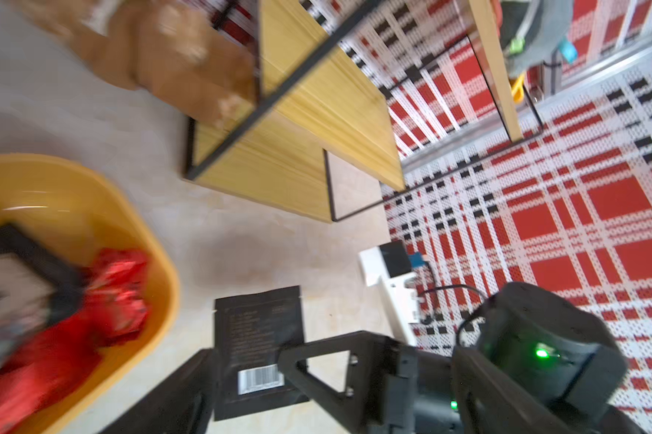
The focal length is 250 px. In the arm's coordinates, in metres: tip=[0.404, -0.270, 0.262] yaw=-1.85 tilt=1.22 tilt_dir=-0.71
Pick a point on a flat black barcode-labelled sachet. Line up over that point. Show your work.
Flat black barcode-labelled sachet: pixel (259, 338)
Where the gripper would land: (133, 373)
Error right in the picture ≈ 0.053 m
Error up in the picture ≈ 0.023 m
Picture right, in the arm's axes = (cos(yaw), sin(yaw)) = (cos(-1.85), sin(-1.85)) = (-0.276, -0.961)
Picture up, in the arm's axes = (-sin(yaw), cos(yaw)) = (0.961, -0.276)
Move = error right × picture right + error up × picture up = 0.053 × (-0.276, -0.961) + 0.023 × (0.961, -0.276) = (0.007, -0.057) m
New position = tip + move = (0.404, -0.270) + (0.007, -0.057) = (0.411, -0.327) m
Distance to move = √(0.007² + (-0.057)²) = 0.057 m
Lined up before the move (within 0.02 m)? 0.057 ≥ 0.02, so no
